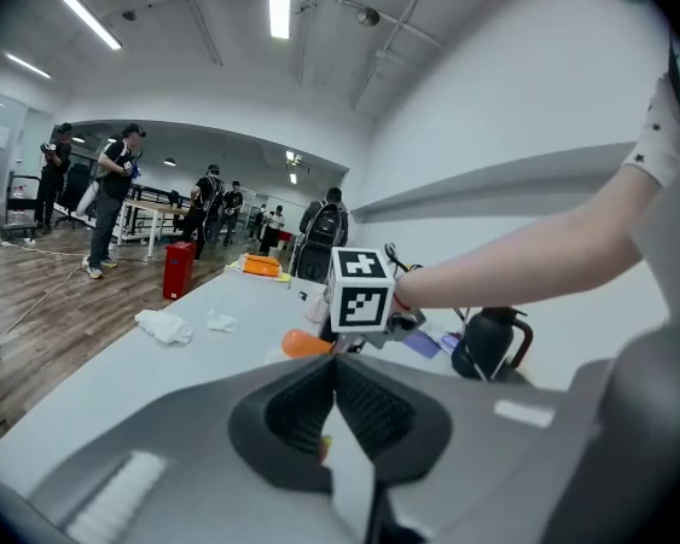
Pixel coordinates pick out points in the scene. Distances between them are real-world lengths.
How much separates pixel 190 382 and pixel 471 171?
116.5 cm

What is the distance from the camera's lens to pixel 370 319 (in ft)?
0.686

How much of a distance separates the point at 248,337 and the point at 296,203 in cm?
427.8

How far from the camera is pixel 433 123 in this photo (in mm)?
1035

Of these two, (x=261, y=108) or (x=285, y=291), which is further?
(x=261, y=108)

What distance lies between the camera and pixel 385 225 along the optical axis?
1.764 metres

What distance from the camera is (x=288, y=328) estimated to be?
42.5 cm

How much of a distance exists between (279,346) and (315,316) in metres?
0.152

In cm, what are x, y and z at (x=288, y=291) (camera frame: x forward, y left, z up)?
(66.0, 19.3, -7.6)

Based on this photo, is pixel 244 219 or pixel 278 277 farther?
pixel 244 219

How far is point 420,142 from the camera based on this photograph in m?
1.170

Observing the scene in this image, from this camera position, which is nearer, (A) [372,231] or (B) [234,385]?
(B) [234,385]

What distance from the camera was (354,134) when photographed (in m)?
2.394

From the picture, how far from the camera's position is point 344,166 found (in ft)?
8.105

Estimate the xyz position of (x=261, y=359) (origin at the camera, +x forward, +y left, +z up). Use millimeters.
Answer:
(290, 137, -157)

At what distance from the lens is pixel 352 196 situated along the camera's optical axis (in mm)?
2607

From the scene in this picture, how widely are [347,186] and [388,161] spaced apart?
0.954m
